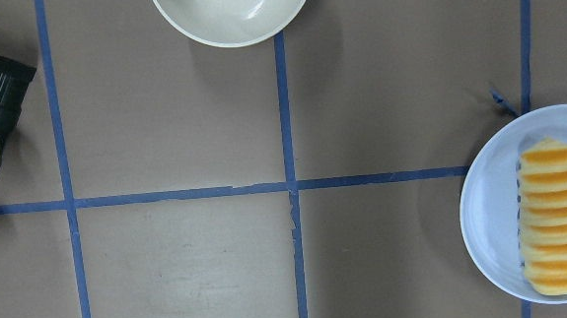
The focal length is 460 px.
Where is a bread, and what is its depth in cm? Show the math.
Position in the image: (551, 175)
Edge pixels: (553, 139), (553, 294)
Span in the image = 294 - 139 = 155 px
Actual span ~ 15.4 cm
Depth = focal length * actual span / span in the image = 460 * 15.4 / 155 = 45.7 cm
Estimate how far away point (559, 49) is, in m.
0.454
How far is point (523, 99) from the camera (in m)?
0.463
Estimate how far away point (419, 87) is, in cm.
46.4
